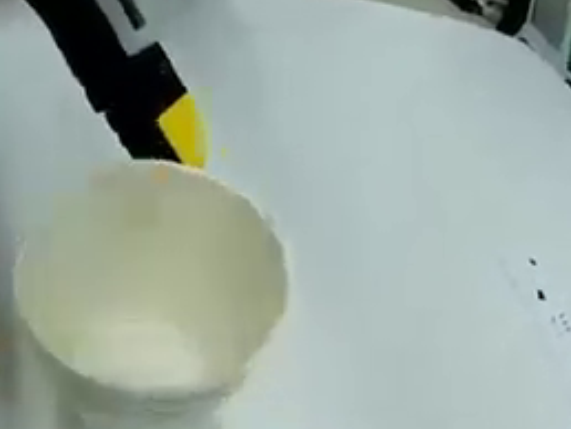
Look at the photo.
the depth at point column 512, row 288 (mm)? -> Depth: 343 millimetres.
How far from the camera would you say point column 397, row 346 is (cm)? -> Maybe 27.0 centimetres.
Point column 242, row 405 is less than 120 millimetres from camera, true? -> no
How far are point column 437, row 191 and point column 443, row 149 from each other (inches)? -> Around 2.8 inches.
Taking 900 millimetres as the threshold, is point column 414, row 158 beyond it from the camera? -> no
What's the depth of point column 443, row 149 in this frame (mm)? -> It's about 439 millimetres away.
